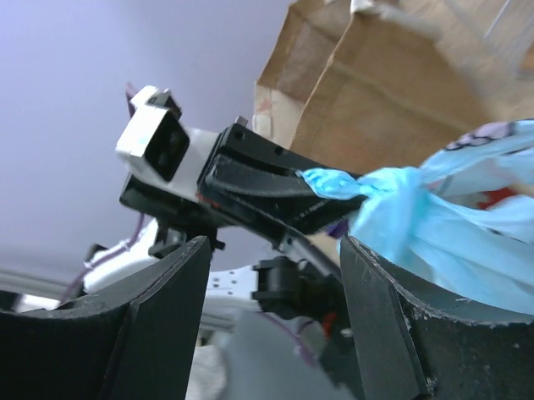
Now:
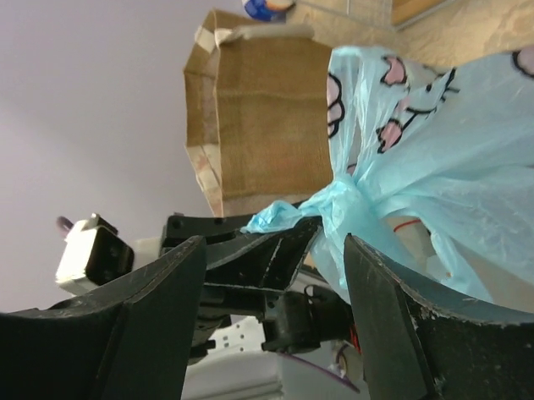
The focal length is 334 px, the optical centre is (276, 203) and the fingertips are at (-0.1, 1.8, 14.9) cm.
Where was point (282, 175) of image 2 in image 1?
[345, 164]
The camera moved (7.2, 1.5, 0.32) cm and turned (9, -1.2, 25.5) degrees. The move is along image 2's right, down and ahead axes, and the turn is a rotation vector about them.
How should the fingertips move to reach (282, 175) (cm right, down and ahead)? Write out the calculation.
In image 1: (345, 164)
Lens distortion: small
Corrected for the turn = (345, 164) rotated by (-9, 1.2, -25.5) degrees = (339, 188)
Parallax in x = 339 - 282 = 57 px
Pixels from centre = 339 - 276 = 63 px
Depth = (focal length * move right - pixels from centre * move ahead) / parallax = (334 * 7.2 - 63 * 0.32) / 57 = (2404.8 - 20.16) / 57 = 2384.64 / 57 = 41.8 cm
Right of the camera = (x - centre x) * depth / focal length = (282 - 276) * 41.8 / 334 = 0.8 cm
Down from the camera = (y - centre y) * depth / focal length = (175 - 203) * 41.8 / 334 = -3.5 cm
From the fingertips = (right, down, depth) - fingertips = (0.8, -3.5, 41.8) - (-0.1, 1.8, 14.9) = (0.9, -5.3, 26.9) cm
If I closed now, would that point be between the fingertips? no
